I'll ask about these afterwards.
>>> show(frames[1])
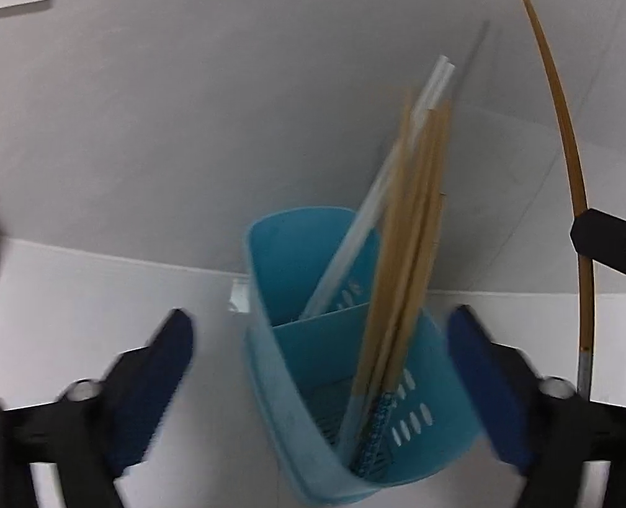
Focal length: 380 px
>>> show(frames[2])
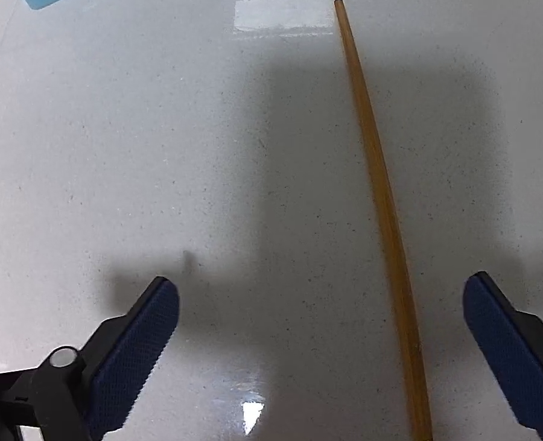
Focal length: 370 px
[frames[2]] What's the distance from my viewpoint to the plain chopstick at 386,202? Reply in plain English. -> The z-distance from the camera to the plain chopstick at 386,202 is 13.2 cm.
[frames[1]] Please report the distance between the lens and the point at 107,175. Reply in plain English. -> The point at 107,175 sits 26.6 cm from the camera.
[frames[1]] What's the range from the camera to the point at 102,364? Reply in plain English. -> From the lens, the point at 102,364 is about 26.5 cm away.
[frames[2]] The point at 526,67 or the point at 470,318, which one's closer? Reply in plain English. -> Weighing the point at 470,318 against the point at 526,67 for camera distance, the nearer is the point at 470,318.
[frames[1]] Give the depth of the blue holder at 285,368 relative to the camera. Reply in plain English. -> The depth of the blue holder at 285,368 is 15.8 cm.
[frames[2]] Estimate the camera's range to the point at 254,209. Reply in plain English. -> The point at 254,209 lies at roughly 13.8 cm from the camera.
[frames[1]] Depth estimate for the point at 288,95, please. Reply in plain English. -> The camera is separated from the point at 288,95 by 22.4 cm.
